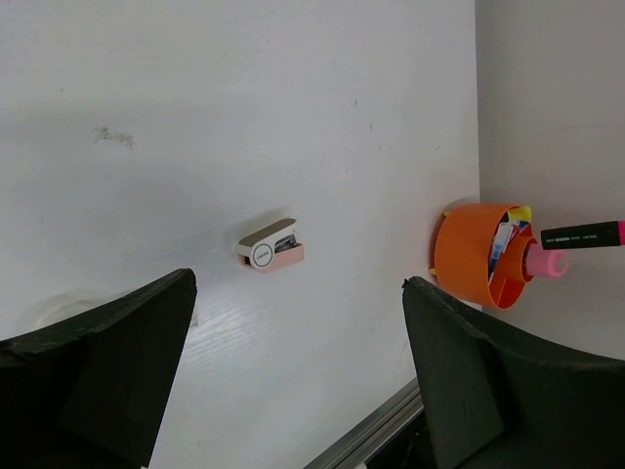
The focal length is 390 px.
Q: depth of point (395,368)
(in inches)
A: 21.4
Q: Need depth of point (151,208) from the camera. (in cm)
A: 30.1
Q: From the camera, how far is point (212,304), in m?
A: 0.344
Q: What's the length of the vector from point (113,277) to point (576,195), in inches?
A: 25.6
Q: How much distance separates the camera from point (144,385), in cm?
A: 10.7
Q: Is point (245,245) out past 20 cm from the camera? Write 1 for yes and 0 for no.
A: 1
